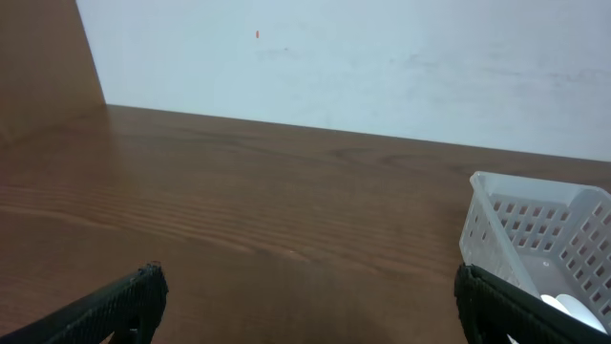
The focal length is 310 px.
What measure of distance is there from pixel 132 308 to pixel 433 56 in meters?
0.54

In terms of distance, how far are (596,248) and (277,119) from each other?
492 mm

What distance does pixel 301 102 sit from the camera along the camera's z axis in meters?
0.58

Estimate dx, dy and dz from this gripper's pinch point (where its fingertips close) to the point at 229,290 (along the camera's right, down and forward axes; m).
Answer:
(-0.073, 0.077, 0.193)

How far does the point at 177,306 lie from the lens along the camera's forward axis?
27.2cm

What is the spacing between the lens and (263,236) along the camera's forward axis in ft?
1.16

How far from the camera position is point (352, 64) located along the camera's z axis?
1.741ft

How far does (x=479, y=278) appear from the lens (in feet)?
0.27

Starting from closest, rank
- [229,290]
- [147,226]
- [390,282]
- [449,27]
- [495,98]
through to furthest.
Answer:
[229,290] < [390,282] < [147,226] < [449,27] < [495,98]

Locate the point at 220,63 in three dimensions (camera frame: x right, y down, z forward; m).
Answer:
(-0.163, -0.200, 0.567)

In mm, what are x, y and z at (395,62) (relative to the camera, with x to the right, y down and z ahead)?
(146, -184, 519)

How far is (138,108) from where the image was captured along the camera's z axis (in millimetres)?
650

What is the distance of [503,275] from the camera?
24.5 cm

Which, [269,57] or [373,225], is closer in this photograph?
[373,225]

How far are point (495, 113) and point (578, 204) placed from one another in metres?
0.27

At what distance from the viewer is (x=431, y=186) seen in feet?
1.53

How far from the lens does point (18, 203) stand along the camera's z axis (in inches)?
14.74

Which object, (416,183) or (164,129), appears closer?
(416,183)

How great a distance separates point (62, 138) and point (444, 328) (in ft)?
2.06

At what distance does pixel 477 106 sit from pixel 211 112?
1.630 ft

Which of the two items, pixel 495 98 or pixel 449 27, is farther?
pixel 495 98

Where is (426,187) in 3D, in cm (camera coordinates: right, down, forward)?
(17.5, 2.3, 46.2)

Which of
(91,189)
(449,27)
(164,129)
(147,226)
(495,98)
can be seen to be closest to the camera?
(147,226)

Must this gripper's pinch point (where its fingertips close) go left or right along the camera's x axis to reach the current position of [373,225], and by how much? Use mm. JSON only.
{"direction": "right", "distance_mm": 81}

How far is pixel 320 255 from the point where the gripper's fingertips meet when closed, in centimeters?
24.6

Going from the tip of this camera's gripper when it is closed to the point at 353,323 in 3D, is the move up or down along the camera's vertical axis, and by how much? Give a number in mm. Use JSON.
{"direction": "down", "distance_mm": 98}

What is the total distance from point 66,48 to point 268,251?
55.4 cm
